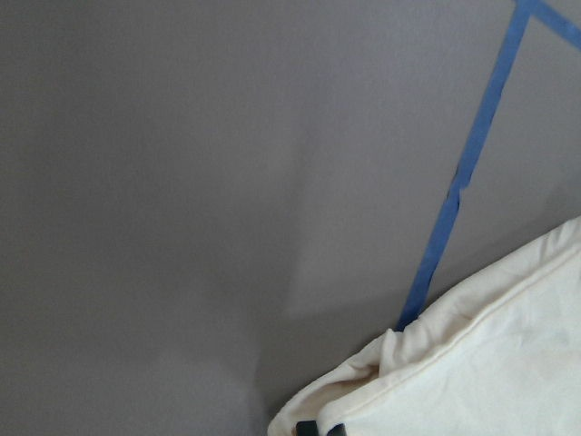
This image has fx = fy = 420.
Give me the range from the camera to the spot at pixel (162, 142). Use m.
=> 0.168 metres.
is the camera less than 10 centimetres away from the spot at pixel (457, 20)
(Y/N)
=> N.
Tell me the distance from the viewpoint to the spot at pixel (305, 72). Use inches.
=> 7.3 inches.
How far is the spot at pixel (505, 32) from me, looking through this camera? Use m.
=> 0.213 metres.
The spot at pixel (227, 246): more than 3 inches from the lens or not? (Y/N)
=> Y.
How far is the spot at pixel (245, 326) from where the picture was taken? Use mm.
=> 182 millimetres.
